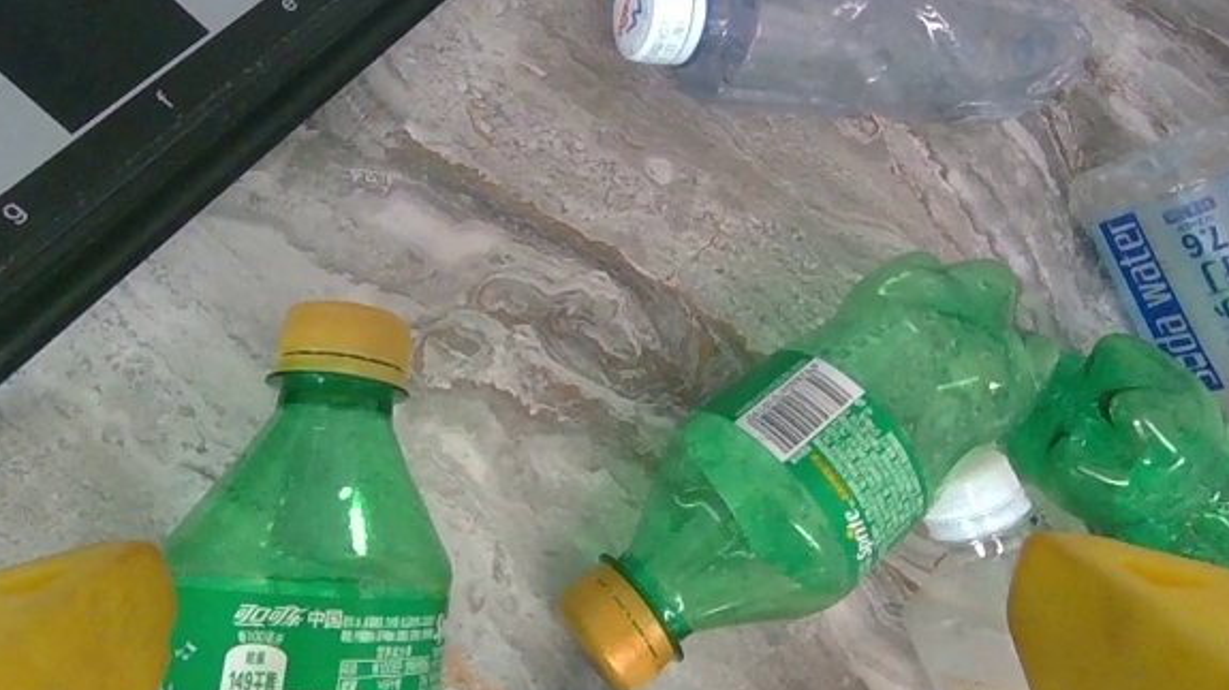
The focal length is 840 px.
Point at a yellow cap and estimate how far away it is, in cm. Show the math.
Position in the image: (610, 616)
Endpoints: (582, 577), (651, 680)
Size in the image = √((651 − 582)² + (680 − 577)²) = 124 px
Actual size ≈ 2.9 cm
Distance = focal length × actual size ÷ size in the image = 840 × 2.9 ÷ 124 = 19.6 cm
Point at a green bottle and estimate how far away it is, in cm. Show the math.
Position in the image: (310, 567)
Endpoints: (173, 535), (448, 563)
Size in the image = √((448 − 173)² + (563 − 535)²) = 276 px
Actual size ≈ 5.5 cm
Distance = focal length × actual size ÷ size in the image = 840 × 5.5 ÷ 276 = 16.7 cm
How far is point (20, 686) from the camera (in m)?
0.071
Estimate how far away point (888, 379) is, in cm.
22.2
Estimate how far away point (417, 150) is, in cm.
25.3
